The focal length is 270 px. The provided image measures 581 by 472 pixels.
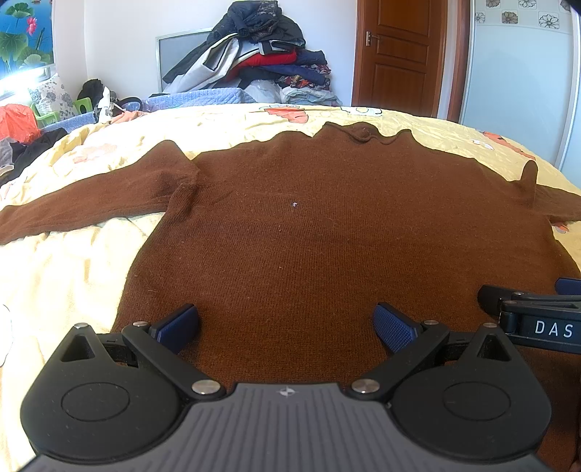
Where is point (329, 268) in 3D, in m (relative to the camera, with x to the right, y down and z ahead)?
(0.027, 0.016, 0.170)

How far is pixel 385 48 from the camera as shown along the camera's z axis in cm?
183.6

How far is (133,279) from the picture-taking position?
15.6cm

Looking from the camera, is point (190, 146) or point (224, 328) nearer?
point (224, 328)

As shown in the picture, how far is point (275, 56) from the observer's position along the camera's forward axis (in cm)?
156.0

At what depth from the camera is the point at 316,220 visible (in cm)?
20.9

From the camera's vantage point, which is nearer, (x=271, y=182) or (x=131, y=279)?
(x=131, y=279)

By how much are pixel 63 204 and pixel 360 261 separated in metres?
0.319

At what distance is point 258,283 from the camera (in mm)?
159

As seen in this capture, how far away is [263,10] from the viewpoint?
148.3cm

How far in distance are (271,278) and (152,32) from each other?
9.087 ft

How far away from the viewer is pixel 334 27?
1753 millimetres

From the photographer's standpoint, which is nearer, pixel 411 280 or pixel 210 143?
pixel 411 280

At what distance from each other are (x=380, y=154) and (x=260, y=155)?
0.158m

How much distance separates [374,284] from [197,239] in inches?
4.86

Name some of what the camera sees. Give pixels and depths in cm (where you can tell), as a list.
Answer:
- orange bag (18, 121)
- dark brown knitted sweater (326, 225): 20.4 cm
- green plastic stool (82, 105): 169.3 cm
- floral cushion (49, 96)

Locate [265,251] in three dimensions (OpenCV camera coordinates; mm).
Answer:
(-14, 6, 180)

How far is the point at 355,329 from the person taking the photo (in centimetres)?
13.6
